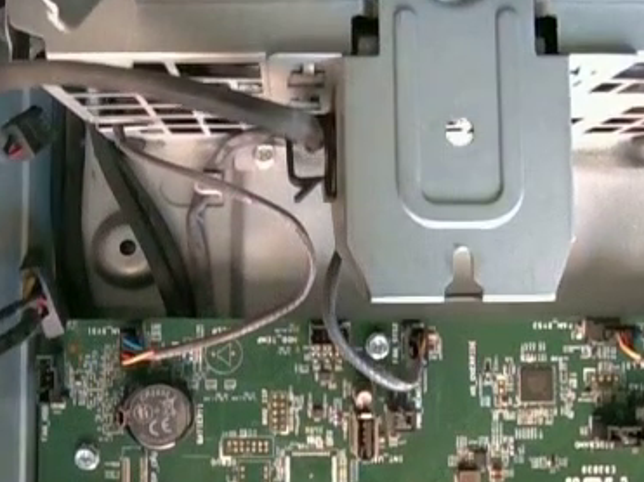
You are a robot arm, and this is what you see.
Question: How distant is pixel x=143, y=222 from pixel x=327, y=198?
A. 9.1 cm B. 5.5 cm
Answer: A

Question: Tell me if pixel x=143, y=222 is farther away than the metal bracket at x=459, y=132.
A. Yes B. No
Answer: A

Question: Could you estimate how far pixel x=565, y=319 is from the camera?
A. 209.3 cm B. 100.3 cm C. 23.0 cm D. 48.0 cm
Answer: C

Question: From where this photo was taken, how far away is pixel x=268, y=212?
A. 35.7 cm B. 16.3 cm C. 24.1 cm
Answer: C

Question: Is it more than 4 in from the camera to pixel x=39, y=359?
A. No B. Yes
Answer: B

